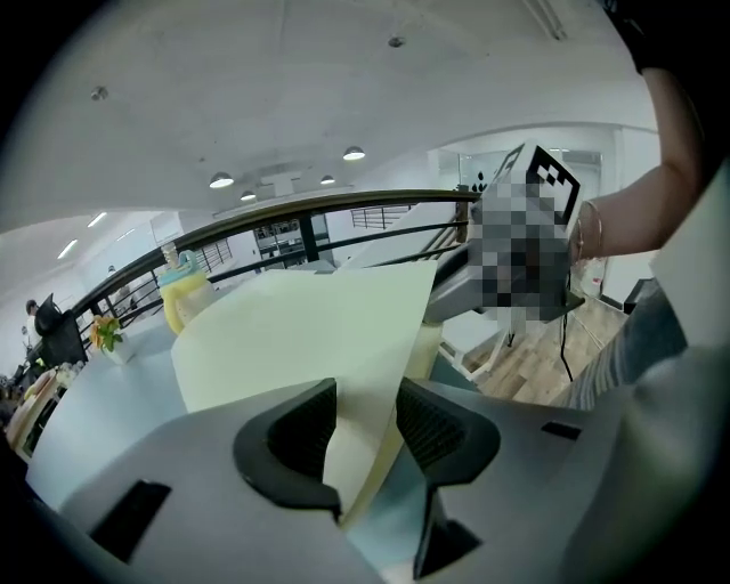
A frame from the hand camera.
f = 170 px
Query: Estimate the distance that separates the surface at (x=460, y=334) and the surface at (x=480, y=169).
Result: roughly 498.4 centimetres
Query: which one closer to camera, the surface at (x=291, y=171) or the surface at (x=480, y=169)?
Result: the surface at (x=480, y=169)
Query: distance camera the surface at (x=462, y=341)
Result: roughly 63.7 centimetres
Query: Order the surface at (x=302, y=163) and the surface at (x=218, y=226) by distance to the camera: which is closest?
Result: the surface at (x=218, y=226)
